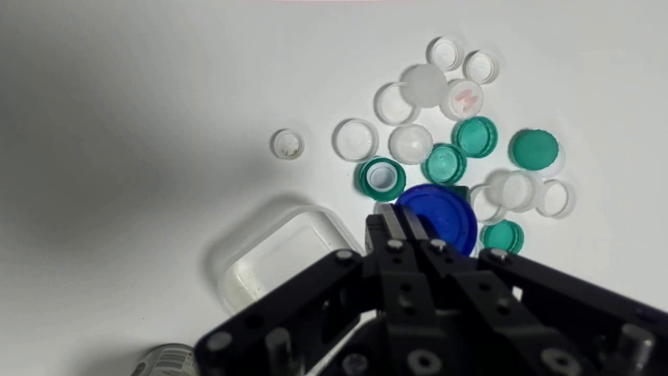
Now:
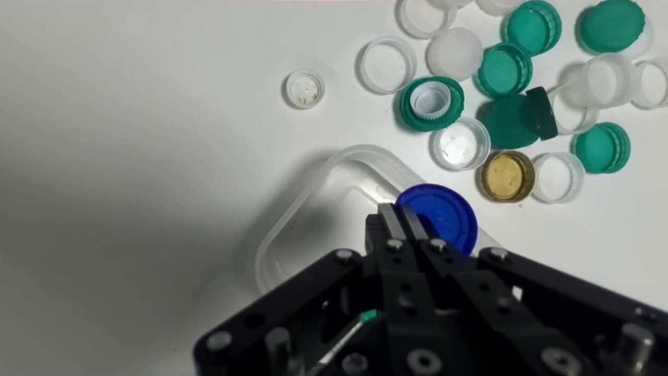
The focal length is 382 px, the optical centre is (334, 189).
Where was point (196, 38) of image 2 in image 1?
[211, 84]
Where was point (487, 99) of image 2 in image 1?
[428, 182]
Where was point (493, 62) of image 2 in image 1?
[439, 155]
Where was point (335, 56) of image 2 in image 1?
[318, 123]
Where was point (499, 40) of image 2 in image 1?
[448, 140]
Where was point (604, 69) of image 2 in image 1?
[519, 182]
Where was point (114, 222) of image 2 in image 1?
[114, 214]
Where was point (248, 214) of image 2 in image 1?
[221, 230]
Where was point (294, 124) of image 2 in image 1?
[273, 169]
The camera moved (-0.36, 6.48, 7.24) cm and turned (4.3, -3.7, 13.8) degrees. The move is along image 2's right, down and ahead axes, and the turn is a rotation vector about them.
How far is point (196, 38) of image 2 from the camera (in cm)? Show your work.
In image 1: (211, 84)
Lens distortion: small
Corrected for the turn = (211, 84) rotated by (-4.3, 3.7, -13.8) degrees = (222, 144)
Disparity in y = 144 − 38 = 106 px
Pixels from centre = 144 − 189 = -45 px
Depth = (focal length × move down − pixels from centre × move ahead) ÷ disparity = (382 × 6.48 − (-45) × 7.24) ÷ 106 = (2475.36 − (-325.8)) ÷ 106 = 2801.16 ÷ 106 = 26.4 cm
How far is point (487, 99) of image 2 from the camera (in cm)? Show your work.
In image 1: (428, 182)
Lens distortion: small
Corrected for the turn = (428, 182) rotated by (-4.3, 3.7, -13.8) degrees = (453, 185)
Disparity in y = 185 − 99 = 86 px
Pixels from centre = 185 − 189 = -4 px
Depth = (focal length × move down − pixels from centre × move ahead) ÷ disparity = (382 × 6.48 − (-4) × 7.24) ÷ 86 = (2475.36 − (-28.96)) ÷ 86 = 2504.32 ÷ 86 = 29.1 cm
